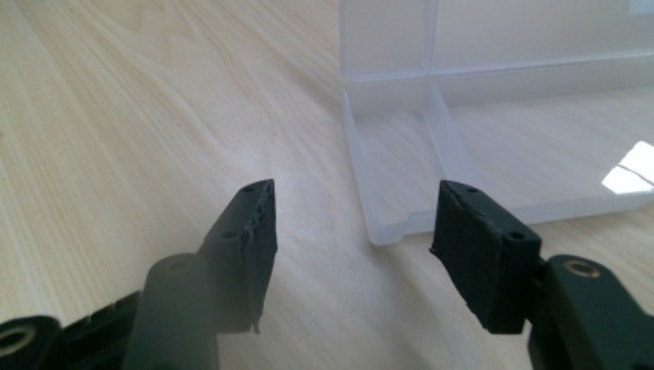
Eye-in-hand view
As the crow flies, the surface at <446, 162> to the surface at <242, 134> is 97 millimetres.
The estimated depth of the surface at <235, 68> from the camera is 187 millimetres.
The distance of the surface at <290, 54> from the surface at <552, 77> is about 146 millimetres.
Seen from the camera, the surface at <238, 25> lies further off than the surface at <242, 134> by about 45 millimetres.
